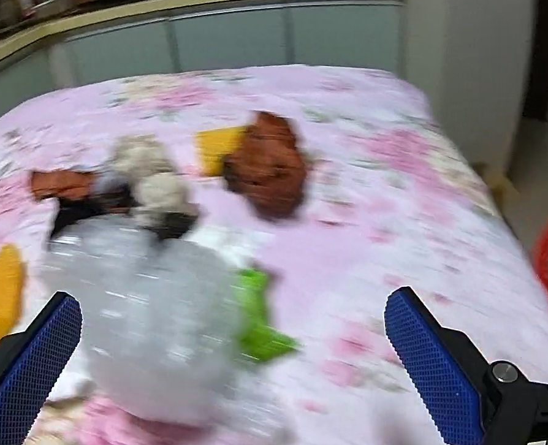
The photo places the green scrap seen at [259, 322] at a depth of 18.8 cm.
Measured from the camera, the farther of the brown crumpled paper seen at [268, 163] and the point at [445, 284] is the brown crumpled paper seen at [268, 163].
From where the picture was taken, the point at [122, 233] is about 15.3 cm away.
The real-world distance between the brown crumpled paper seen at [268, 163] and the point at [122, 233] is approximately 13.7 cm.
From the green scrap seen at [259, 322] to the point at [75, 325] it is 10.4 cm.
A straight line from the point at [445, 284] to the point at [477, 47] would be 92.0 cm long.
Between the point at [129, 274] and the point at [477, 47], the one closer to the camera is the point at [129, 274].
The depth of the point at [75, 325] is 9.9 cm.
